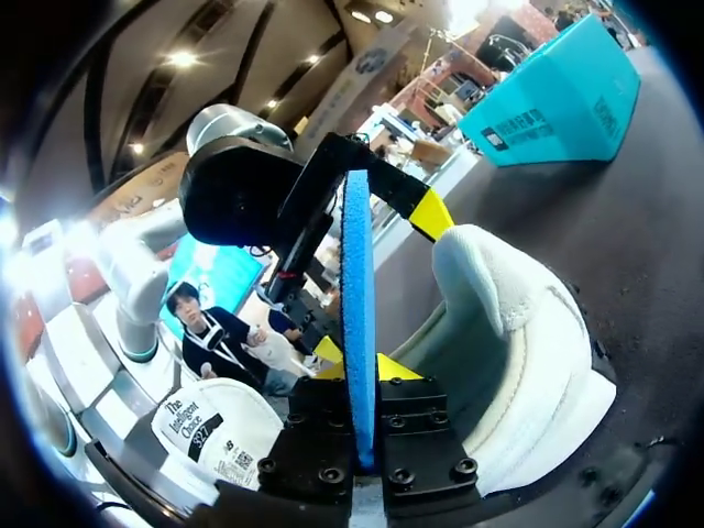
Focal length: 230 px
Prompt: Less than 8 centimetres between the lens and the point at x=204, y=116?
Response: No

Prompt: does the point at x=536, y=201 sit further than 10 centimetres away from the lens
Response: Yes

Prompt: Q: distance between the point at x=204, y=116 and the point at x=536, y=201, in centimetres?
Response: 44.3 centimetres

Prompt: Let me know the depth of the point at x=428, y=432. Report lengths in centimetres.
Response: 6.0 centimetres

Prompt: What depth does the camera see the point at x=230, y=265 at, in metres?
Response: 1.306 metres

